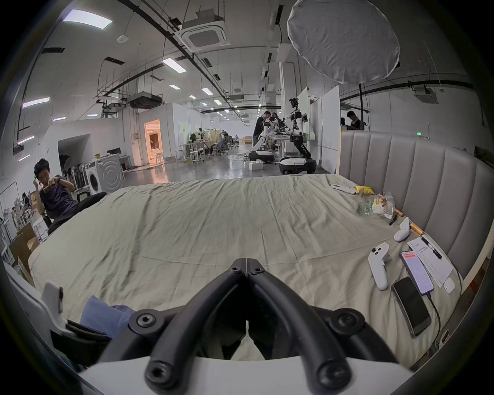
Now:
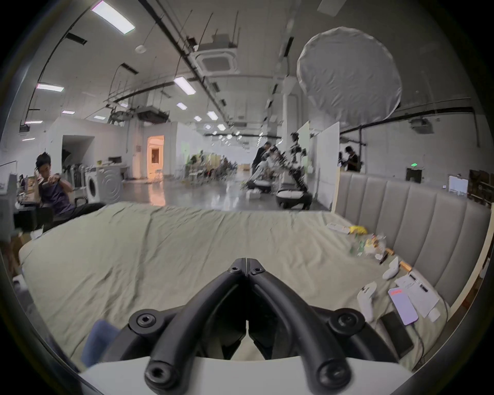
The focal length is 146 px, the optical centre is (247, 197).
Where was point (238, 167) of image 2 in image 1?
[240, 141]
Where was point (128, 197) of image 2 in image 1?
[130, 184]
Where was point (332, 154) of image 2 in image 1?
[333, 118]
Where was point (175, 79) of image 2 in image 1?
[164, 61]
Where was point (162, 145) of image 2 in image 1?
[159, 129]
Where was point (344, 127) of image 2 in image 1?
[344, 94]
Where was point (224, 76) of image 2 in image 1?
[215, 50]
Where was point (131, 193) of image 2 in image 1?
[134, 181]
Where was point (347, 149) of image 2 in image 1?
[349, 114]
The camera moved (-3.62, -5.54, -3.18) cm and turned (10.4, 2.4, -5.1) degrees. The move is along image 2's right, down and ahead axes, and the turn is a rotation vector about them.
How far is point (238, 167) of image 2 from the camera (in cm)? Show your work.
Match in image 1: (240, 141)
Lens distortion: small
With the camera's turn undone = (240, 141) rotated by (-10.4, -2.4, 5.1) degrees = (238, 169)
Shift in y = 169 - 167 = 2 px, too small to triangulate
Depth by eye ≈ 699.6 cm
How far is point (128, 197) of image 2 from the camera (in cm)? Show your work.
Match in image 1: (130, 184)
Lens distortion: too large to triangulate
Depth by eye ≈ 326.2 cm
